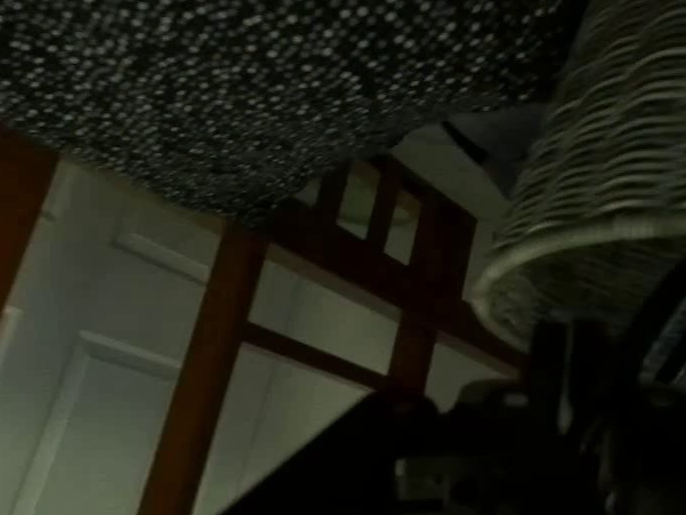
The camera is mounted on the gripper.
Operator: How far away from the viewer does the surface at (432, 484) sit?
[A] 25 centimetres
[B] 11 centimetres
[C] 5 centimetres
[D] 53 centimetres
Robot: B
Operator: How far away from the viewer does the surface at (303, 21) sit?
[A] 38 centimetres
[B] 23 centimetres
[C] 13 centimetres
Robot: A
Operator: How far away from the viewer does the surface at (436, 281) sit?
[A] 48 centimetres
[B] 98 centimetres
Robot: B
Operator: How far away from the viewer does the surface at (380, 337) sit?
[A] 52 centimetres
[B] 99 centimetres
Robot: B
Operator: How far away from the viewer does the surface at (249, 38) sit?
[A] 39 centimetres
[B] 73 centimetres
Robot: A
